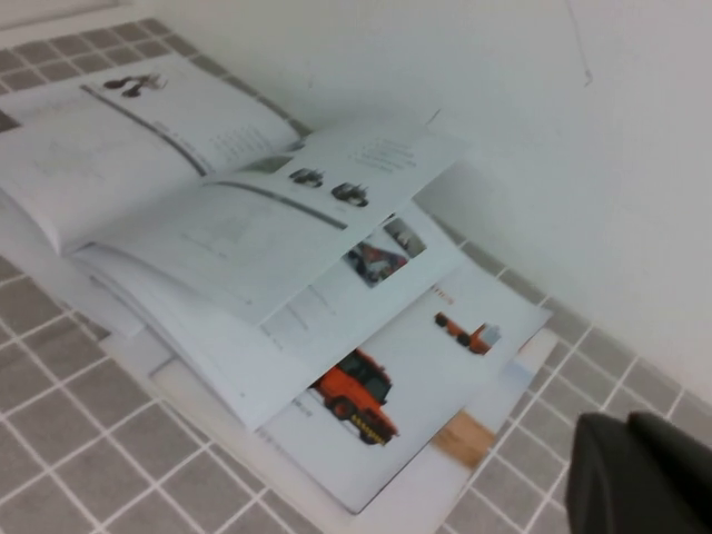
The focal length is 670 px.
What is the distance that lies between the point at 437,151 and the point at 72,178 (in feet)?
1.006

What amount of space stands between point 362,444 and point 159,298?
17.1 centimetres

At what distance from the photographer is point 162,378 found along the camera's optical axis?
45.3 cm

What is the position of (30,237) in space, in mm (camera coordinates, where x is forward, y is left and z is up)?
(508, 241, 33)

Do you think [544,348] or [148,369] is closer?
[148,369]

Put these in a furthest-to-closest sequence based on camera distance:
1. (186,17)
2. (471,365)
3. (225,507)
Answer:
(186,17) > (471,365) > (225,507)

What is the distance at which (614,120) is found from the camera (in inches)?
20.77

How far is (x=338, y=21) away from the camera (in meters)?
0.636

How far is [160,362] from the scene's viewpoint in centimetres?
46.1

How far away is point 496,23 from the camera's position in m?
0.545

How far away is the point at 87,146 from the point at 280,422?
30.7cm

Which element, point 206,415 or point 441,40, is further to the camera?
point 441,40

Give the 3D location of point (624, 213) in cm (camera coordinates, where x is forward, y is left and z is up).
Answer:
(56.3, -22.5, 5.7)

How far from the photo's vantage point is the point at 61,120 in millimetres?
609

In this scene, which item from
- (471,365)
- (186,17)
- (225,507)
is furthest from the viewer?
(186,17)

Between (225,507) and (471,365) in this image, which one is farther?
(471,365)

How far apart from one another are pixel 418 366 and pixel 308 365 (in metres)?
0.097

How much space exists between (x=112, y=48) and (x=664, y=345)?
62.6 cm

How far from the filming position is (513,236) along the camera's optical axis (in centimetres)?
64.2

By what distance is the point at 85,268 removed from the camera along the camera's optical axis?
48.9cm

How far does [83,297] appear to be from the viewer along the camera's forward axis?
1.574 feet

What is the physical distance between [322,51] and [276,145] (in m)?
0.103

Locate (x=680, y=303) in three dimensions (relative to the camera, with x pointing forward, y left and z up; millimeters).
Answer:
(575, -276, -18)
